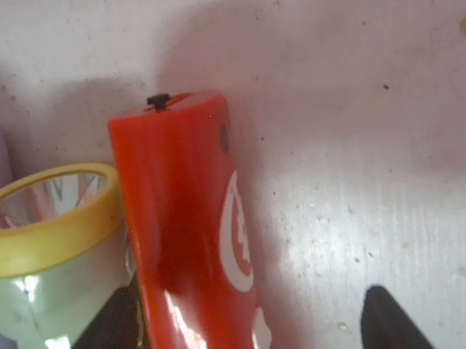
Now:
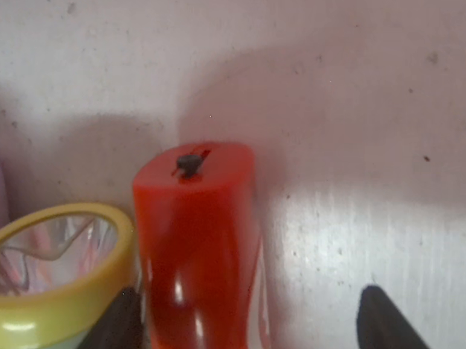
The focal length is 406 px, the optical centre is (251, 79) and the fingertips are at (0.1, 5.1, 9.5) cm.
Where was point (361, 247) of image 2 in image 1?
[335, 181]
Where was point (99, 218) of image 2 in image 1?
[91, 174]
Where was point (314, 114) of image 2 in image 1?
[278, 56]
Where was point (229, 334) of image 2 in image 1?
[206, 254]
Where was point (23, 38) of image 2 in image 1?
[15, 17]
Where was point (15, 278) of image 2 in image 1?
[16, 220]
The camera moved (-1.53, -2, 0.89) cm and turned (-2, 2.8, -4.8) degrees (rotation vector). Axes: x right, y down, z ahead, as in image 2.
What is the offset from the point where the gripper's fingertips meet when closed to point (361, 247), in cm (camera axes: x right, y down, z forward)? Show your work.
In image 1: (335, 181)
Lens distortion: small
Without the rotation = (335, 181) rotated by (2, -2.8, 4.8) degrees = (306, 171)
Shift in y = 171 - 247 = -76 px
Pixels from centre = 171 - 79 = 92 px
Depth = (focal length * move down - pixels from centre * move ahead) / shift = (406 * (-2) - 92 * 0.89) / (-76) = (-812 - 81.88) / (-76) = -893.88 / (-76) = 11.8 cm
Right of the camera ~ 3.2 cm
Down from the camera ~ 4.6 cm
Offset = (right, down, depth) - fingertips = (3.2, 4.6, 11.8) - (0.1, 5.1, 9.5) = (3.1, -0.5, 2.3) cm
Would closing now pinch that exact spot? no
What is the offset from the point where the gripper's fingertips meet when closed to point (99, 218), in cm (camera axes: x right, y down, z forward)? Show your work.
In image 1: (91, 174)
Lens distortion: small
Without the rotation = (91, 174) rotated by (2, -2.8, 4.8) degrees = (62, 146)
Shift in y = 146 - 218 = -72 px
Pixels from centre = 146 - 79 = 67 px
Depth = (focal length * move down - pixels from centre * move ahead) / shift = (406 * (-2) - 67 * 0.89) / (-72) = (-812 - 59.63) / (-72) = -871.63 / (-72) = 12.1 cm
Right of the camera ~ -4.5 cm
Down from the camera ~ 3.9 cm
Offset = (right, down, depth) - fingertips = (-4.5, 3.9, 12.1) - (0.1, 5.1, 9.5) = (-4.6, -1.2, 2.6) cm
Would closing now pinch that exact spot? no
